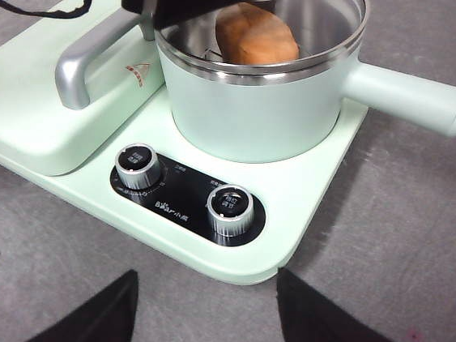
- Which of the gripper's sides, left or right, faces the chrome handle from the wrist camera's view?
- Left.
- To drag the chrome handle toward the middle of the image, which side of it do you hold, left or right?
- Right.
